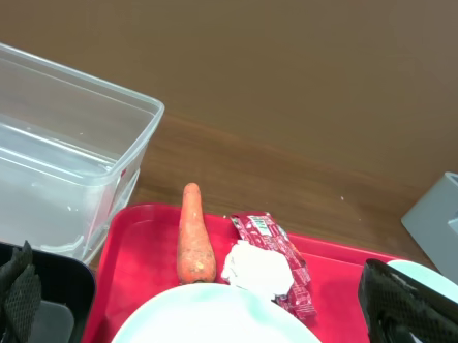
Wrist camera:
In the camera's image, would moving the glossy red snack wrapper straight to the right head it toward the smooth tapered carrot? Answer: no
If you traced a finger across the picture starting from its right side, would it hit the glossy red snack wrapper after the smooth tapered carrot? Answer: no
